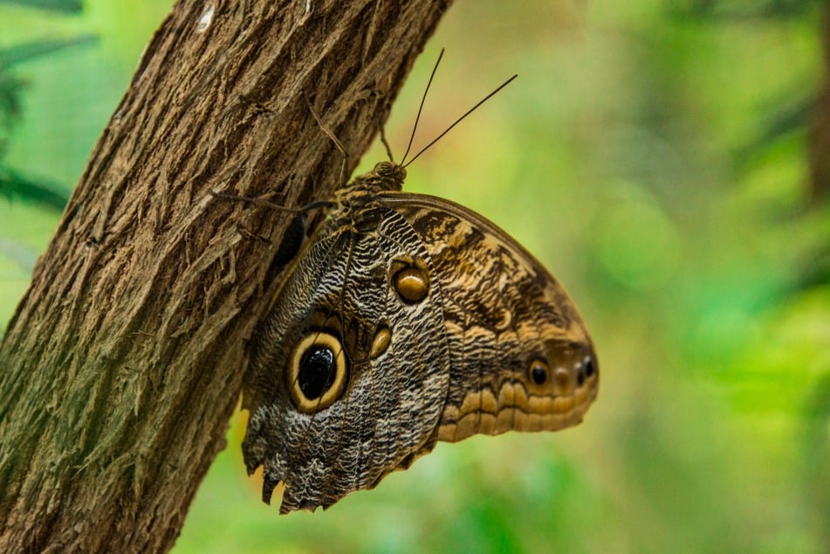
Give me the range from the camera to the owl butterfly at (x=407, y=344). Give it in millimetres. 236 mm.
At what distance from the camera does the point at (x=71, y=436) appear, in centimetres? 20.6 cm.
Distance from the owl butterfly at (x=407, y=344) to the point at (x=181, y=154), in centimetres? 6.1 cm.
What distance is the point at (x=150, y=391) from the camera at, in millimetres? 209 mm.
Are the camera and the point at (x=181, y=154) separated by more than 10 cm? Yep.
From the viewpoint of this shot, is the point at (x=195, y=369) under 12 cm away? Nope.
